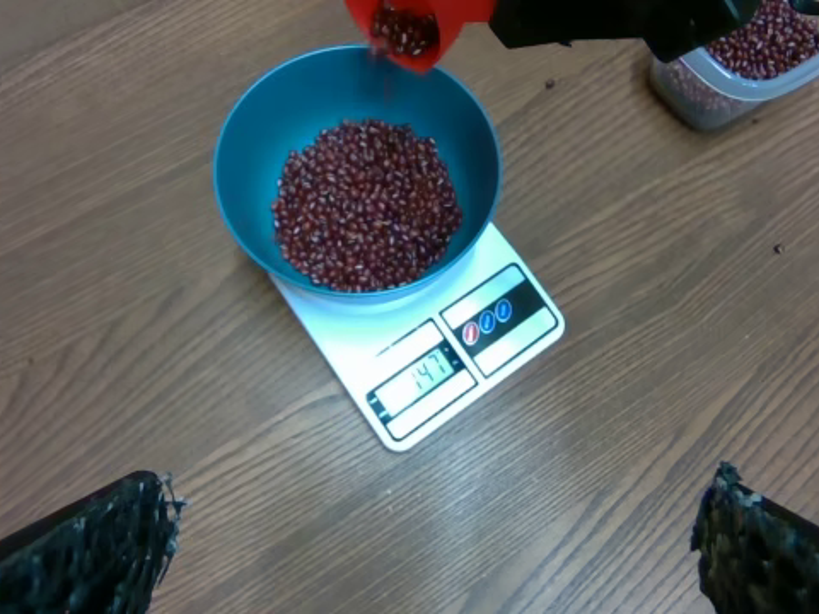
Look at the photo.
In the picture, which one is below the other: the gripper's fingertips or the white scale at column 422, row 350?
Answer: the gripper's fingertips
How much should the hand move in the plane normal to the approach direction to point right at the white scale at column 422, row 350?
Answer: left: 12 mm and down: 118 mm
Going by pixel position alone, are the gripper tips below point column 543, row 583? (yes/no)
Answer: no
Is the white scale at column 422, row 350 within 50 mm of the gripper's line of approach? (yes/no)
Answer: no
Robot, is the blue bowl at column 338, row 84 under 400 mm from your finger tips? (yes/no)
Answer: yes
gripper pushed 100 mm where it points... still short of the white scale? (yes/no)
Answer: yes
